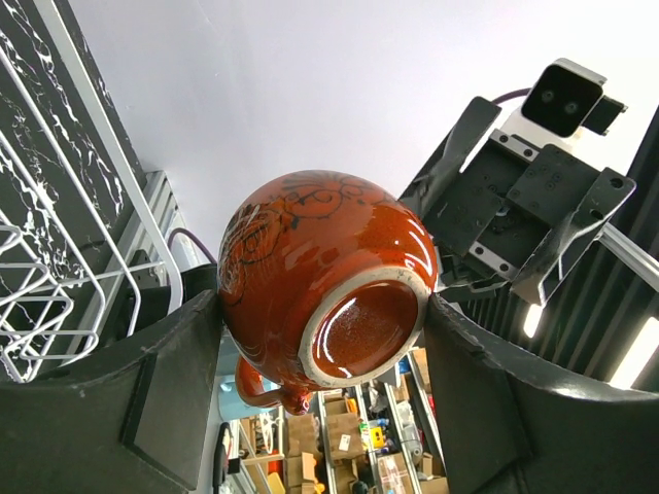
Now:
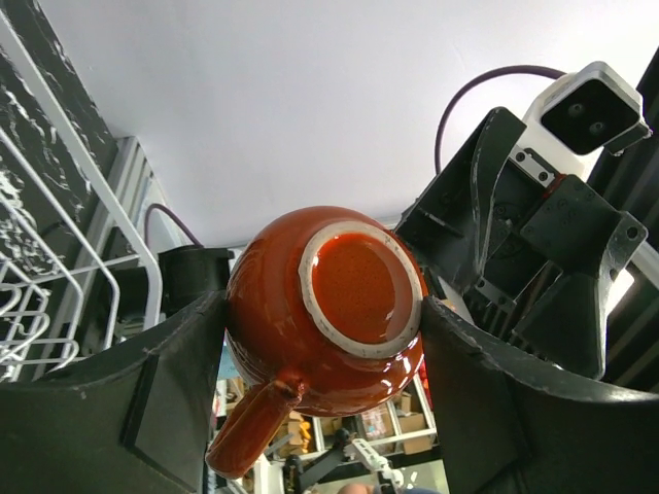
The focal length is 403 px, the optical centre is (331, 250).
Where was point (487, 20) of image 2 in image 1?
[498, 61]
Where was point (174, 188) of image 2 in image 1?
[197, 222]
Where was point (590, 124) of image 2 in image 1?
moved
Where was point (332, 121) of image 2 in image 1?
[350, 157]
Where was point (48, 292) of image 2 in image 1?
[73, 301]
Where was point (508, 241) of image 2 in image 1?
moved
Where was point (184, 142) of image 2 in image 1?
[209, 176]
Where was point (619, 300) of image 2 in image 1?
[653, 352]
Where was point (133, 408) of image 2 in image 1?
on the gripper
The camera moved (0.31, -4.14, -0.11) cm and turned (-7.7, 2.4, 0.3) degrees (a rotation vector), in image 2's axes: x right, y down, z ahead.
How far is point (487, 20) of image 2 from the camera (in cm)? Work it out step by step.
In image 1: (498, 61)
Lens distortion: small
With the camera's turn undone = (498, 61) rotated by (7.7, -2.4, -0.3) degrees = (489, -7)
Disparity in y = -7 − 20 = -27 px
Pixels from centre = -7 − 250 = -257 px
Depth = (focal length × move down − pixels from centre × move ahead) / disparity = (403 × (-4.14) − (-257) × (-0.11)) / (-27) = (-1668.42 − 28.27) / (-27) = -1696.69 / (-27) = 62.8 cm
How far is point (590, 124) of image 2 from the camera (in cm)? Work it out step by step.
In image 1: it moved, so can't triangulate
Depth by eye ≈ 25.0 cm
